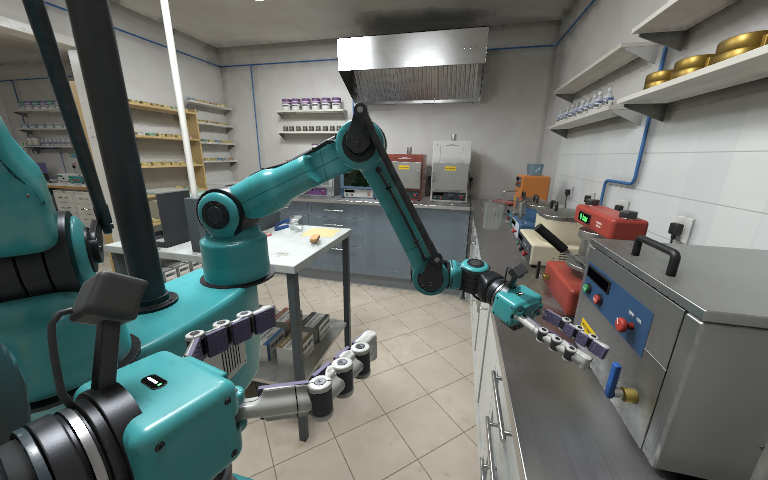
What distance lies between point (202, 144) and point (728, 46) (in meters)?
3.941

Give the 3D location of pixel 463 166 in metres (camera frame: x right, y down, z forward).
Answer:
(0.713, -0.660, 2.690)

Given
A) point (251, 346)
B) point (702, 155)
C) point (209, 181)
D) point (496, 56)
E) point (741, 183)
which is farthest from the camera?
point (209, 181)

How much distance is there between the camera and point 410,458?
4.507 ft

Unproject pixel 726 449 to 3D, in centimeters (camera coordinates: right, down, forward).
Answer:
(44.1, 27.0, 38.6)

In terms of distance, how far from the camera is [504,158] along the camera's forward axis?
3.017m

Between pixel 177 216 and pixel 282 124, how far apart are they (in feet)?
7.986

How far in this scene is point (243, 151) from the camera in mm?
3717

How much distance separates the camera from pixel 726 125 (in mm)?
877

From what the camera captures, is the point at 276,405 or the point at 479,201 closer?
the point at 276,405

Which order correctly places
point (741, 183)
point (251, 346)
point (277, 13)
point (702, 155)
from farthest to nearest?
point (277, 13)
point (702, 155)
point (741, 183)
point (251, 346)

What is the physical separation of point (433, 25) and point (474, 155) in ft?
4.104

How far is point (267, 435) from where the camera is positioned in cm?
147.6

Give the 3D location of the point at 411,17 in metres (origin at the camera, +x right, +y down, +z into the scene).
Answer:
(0.241, -1.946, 2.622)

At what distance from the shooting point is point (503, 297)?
0.577 m

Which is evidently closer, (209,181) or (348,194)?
(348,194)

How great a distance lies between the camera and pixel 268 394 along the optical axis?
7.38 inches

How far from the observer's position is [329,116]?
3341 mm

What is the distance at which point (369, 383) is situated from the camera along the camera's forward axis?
1.821 meters

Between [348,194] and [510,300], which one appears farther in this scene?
[348,194]

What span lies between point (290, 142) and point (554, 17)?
9.342 feet

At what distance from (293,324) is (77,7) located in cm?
108.9

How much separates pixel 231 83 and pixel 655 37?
3855 millimetres
